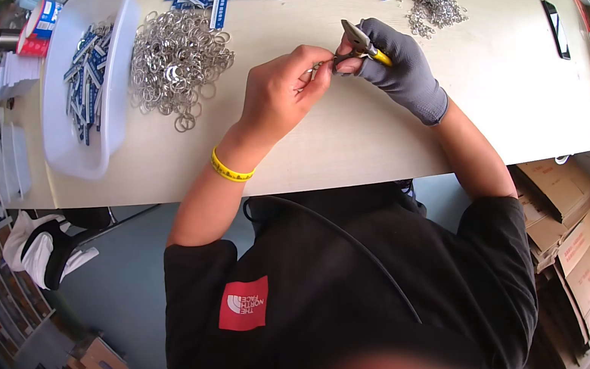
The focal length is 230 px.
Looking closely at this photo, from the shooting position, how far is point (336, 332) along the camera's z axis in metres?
0.186

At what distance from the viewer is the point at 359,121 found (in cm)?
29.7

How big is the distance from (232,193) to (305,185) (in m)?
0.102

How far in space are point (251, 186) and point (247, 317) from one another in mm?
182

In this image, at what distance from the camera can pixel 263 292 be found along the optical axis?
229 mm

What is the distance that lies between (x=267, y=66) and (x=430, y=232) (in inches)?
10.14

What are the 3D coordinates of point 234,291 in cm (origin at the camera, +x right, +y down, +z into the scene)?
(-6.9, 12.1, 23.7)

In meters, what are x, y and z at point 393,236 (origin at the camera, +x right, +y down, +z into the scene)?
(0.114, 0.061, 0.248)

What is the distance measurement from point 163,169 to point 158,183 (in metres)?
0.029

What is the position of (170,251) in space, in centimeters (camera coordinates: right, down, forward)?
(-17.9, 9.8, 29.3)

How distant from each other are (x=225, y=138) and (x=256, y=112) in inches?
2.43

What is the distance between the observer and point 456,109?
22.5 centimetres

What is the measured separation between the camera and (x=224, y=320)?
20.6 cm

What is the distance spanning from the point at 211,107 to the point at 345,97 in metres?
0.186

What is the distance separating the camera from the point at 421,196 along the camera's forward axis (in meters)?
1.125

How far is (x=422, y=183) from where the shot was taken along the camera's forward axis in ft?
3.762

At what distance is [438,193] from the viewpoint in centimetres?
113.0

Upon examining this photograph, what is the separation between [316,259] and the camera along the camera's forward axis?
0.248 m
